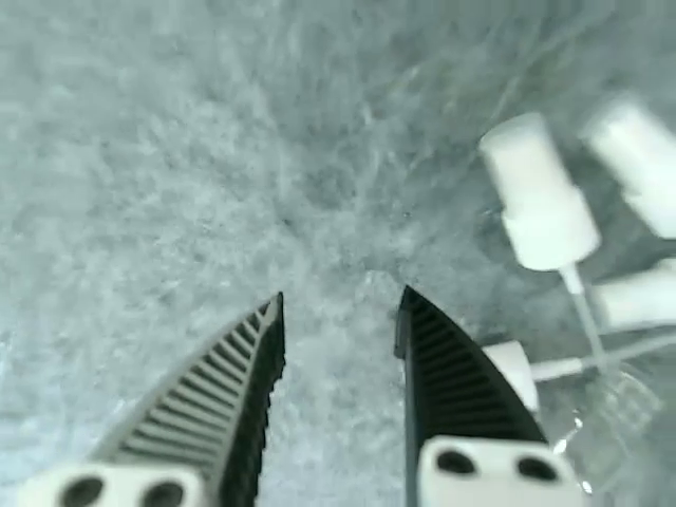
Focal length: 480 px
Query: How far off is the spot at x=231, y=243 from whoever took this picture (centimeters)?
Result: Its depth is about 15cm.
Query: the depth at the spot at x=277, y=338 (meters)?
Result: Approximately 0.12m.
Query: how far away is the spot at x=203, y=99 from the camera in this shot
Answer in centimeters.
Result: I'd say 13cm.
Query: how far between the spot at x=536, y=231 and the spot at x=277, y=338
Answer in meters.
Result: Roughly 0.08m in a straight line.
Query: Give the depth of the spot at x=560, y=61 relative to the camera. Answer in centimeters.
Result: About 13cm from the camera.
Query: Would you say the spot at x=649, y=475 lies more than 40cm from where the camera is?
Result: nope
